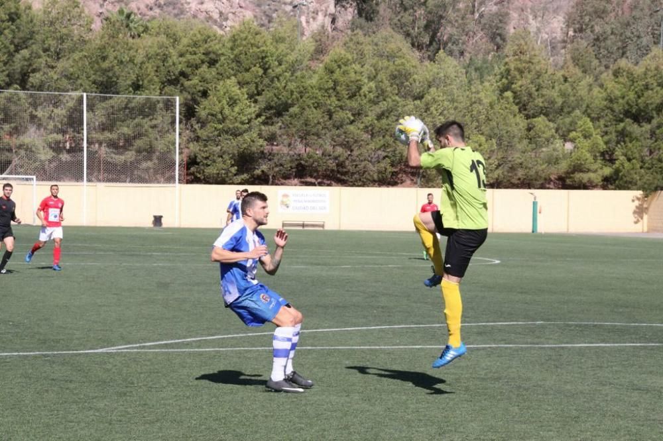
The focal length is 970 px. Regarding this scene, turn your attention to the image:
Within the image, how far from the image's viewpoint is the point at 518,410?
814cm

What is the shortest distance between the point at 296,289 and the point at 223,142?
139ft

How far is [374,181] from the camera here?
65750 mm

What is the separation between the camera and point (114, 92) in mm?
60875

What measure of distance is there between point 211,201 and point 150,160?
213 inches

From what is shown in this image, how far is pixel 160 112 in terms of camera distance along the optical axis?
48.4m

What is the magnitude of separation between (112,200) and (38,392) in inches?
1664

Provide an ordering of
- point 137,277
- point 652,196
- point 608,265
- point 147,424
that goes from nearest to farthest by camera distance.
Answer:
point 147,424 → point 137,277 → point 608,265 → point 652,196

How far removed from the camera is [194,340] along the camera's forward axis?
12305 mm

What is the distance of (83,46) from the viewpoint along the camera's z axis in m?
66.5

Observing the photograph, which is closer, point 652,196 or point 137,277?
point 137,277

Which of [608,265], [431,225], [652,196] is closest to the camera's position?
[431,225]

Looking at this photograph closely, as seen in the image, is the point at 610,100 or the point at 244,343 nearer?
the point at 244,343

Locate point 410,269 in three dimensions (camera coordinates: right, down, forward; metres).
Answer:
(2.07, 1.28, 25.58)

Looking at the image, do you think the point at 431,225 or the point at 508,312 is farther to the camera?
the point at 508,312

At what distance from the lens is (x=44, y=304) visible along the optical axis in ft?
52.6

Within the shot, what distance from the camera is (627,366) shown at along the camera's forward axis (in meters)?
10.5

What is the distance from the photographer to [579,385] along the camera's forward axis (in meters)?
9.33

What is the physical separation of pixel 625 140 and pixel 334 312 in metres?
56.1

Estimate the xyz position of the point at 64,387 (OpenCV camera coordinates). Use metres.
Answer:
(-2.46, 1.54, 8.95)

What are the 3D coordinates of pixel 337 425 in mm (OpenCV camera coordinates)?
(44, 1586, 7504)

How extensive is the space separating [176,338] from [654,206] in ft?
175

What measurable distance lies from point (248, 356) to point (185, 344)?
121 cm
